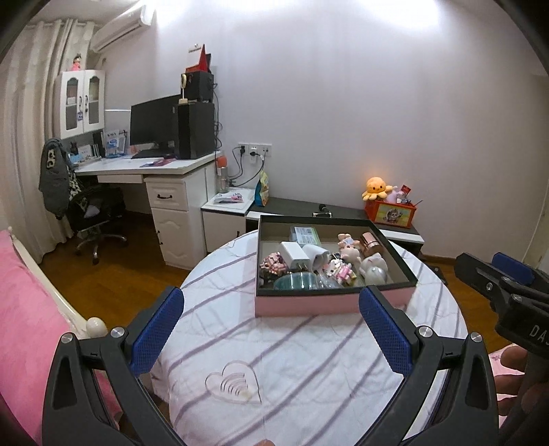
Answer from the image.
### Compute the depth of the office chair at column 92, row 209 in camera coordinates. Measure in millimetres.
1224 millimetres

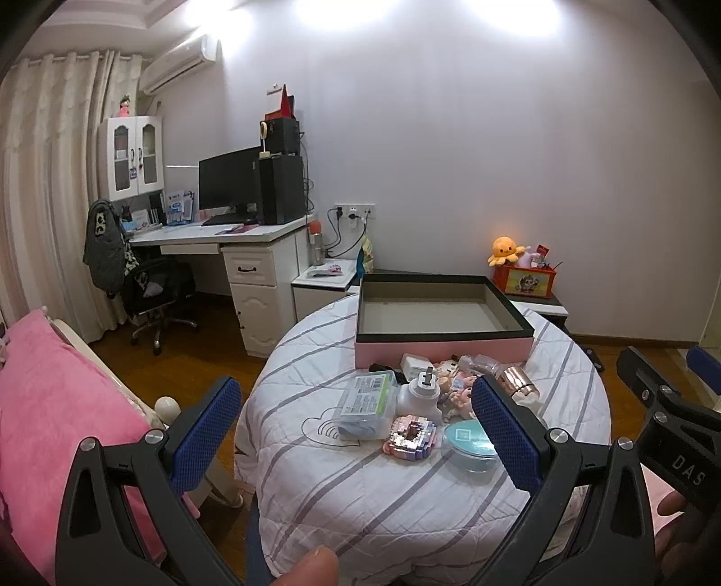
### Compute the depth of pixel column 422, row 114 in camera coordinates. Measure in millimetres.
1250 millimetres

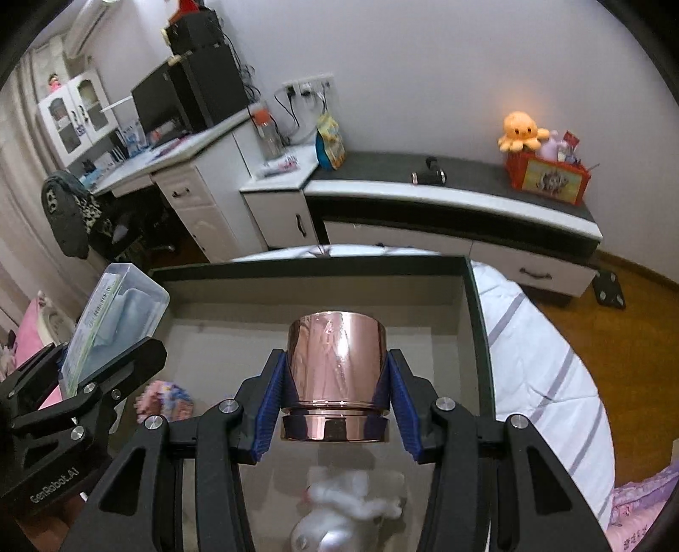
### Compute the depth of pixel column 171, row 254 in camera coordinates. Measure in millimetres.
1604 millimetres

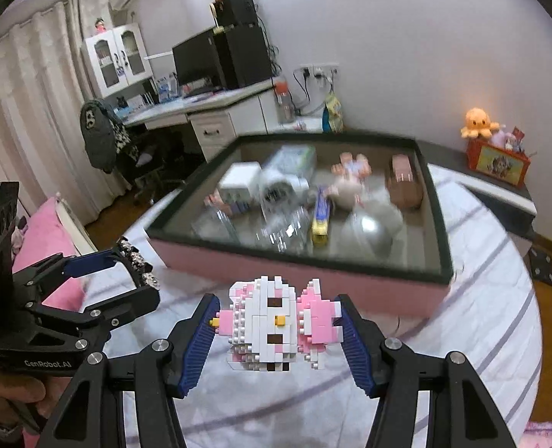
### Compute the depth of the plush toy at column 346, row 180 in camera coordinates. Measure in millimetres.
249 millimetres

